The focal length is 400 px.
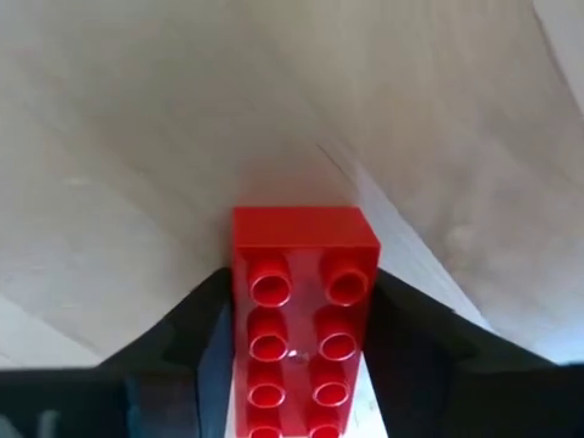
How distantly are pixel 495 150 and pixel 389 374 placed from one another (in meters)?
0.059

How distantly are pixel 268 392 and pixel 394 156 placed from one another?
0.065 metres

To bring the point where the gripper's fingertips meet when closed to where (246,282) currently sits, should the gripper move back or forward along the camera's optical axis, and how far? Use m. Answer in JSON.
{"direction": "back", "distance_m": 0.025}

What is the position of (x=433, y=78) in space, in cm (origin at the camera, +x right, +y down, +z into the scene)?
(3.1, -3.1, 9.0)

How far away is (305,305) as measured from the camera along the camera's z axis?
89 mm

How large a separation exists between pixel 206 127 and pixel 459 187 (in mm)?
64

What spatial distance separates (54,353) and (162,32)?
0.093m

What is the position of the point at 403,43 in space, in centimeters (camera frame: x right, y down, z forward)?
(2.3, -3.7, 8.5)

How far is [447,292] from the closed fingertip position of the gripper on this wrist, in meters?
0.046

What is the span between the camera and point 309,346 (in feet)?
0.307

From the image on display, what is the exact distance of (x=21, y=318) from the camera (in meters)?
0.101

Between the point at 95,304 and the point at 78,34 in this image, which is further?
the point at 95,304

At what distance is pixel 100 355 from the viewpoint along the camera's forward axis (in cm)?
11.1

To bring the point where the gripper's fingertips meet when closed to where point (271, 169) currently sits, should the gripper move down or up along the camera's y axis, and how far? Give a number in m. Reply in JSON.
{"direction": "up", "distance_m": 0.029}

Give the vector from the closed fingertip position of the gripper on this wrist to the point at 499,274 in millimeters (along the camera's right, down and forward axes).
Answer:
(59, -2, 10)

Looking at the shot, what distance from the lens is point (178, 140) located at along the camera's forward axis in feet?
0.283

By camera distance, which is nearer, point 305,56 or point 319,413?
point 305,56

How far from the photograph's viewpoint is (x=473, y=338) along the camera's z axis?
69 mm

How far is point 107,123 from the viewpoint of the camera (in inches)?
3.22

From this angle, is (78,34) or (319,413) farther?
(319,413)

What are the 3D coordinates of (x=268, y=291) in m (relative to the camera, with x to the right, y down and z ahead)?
(-0.005, 0.015, 0.085)

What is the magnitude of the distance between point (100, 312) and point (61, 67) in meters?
0.063

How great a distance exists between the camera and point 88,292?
100 mm

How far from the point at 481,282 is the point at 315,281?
0.060 meters

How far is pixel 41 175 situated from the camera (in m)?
0.084
